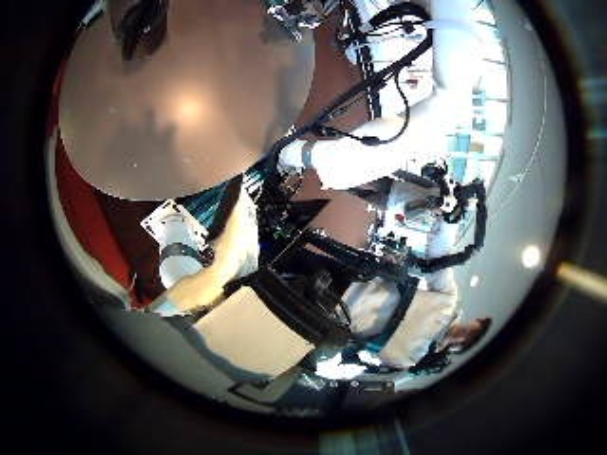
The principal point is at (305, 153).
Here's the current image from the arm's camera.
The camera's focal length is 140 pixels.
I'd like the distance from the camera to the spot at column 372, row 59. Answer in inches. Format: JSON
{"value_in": 100.0}
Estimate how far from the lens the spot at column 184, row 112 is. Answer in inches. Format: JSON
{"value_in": 9.4}
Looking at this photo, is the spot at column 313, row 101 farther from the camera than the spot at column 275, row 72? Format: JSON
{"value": true}
